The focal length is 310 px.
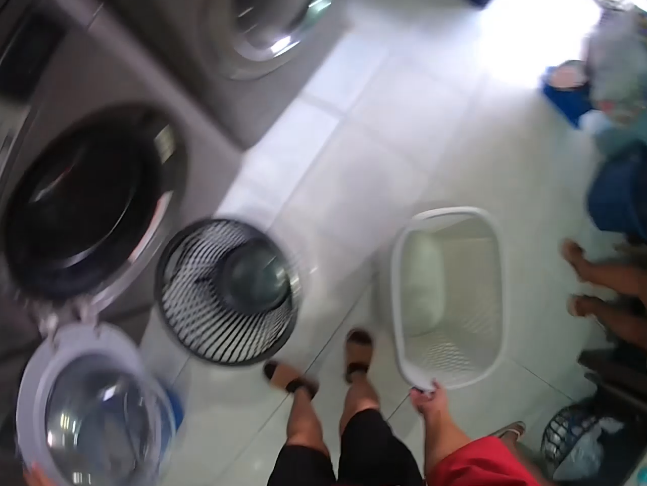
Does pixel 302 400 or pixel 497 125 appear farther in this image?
pixel 497 125

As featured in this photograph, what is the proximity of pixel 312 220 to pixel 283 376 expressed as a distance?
57.9 centimetres

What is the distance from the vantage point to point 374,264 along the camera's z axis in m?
1.12

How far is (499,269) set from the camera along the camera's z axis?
70.7 cm

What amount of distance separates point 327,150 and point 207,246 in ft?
1.81

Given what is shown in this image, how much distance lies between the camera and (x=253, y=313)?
1.07 m

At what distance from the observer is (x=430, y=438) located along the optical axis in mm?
421

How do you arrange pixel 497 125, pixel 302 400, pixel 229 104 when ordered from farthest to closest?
1. pixel 497 125
2. pixel 302 400
3. pixel 229 104

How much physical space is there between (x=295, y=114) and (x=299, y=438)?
1.05 meters

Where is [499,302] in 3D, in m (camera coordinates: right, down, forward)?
(0.471, 0.160, 0.724)

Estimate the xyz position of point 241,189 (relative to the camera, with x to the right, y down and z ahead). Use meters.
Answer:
(-0.298, -0.194, 1.091)

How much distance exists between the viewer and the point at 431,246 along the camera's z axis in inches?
41.17

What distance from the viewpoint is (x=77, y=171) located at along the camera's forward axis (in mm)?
753

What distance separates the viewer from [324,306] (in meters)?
1.13

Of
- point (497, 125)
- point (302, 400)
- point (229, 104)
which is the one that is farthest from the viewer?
point (497, 125)

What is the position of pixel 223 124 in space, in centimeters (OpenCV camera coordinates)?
(-28.5, -33.9, 81.5)

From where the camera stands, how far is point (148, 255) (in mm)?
786

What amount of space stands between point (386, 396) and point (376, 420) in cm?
50.8

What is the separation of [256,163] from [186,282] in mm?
499

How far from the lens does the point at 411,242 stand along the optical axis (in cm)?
103.6

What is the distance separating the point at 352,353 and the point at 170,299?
0.65 metres
